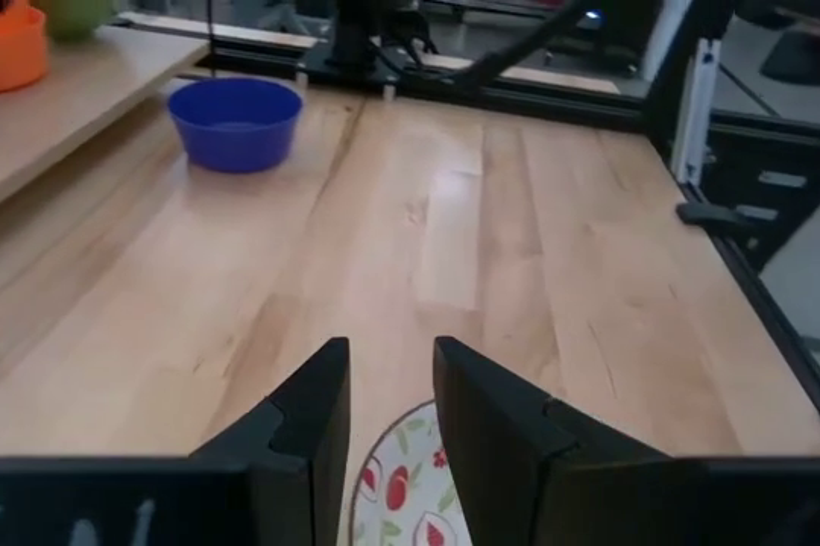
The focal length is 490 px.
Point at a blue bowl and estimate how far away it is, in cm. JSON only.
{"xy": [233, 112], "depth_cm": 49.2}
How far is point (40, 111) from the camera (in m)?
0.399
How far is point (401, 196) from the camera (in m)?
0.430
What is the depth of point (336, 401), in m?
0.078
